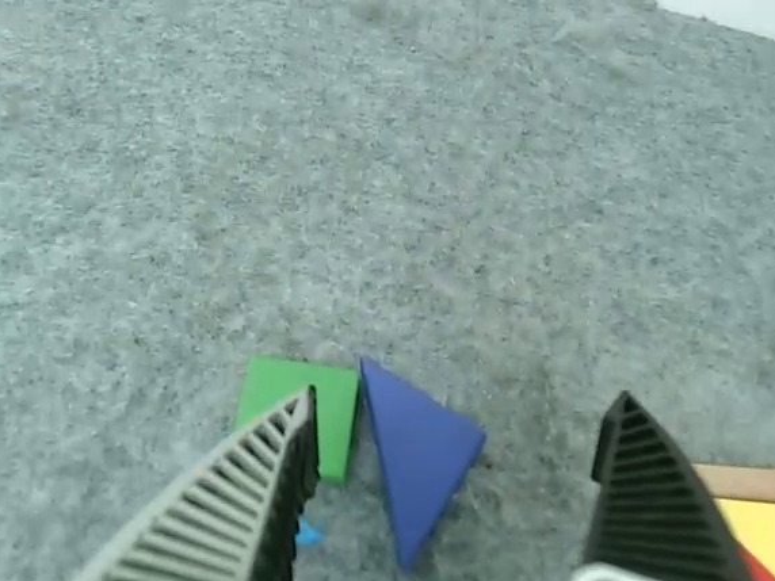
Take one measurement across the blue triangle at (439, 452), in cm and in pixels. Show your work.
Actual size ≈ 3.3 cm
Edges: (381, 465), (483, 443)
Apparent size = sqrt((483 - 381)^2 + (465 - 443)^2) = 104 px
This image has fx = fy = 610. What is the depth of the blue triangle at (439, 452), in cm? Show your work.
Distance = focal length * actual size / apparent size = 610 * 3.3 / 104 = 19.4 cm
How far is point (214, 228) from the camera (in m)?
0.228
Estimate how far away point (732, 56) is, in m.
0.361
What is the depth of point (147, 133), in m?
0.246
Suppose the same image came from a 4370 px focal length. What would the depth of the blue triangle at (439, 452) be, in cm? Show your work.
Distance = focal length * actual size / apparent size = 4370 * 3.3 / 104 = 138.7 cm
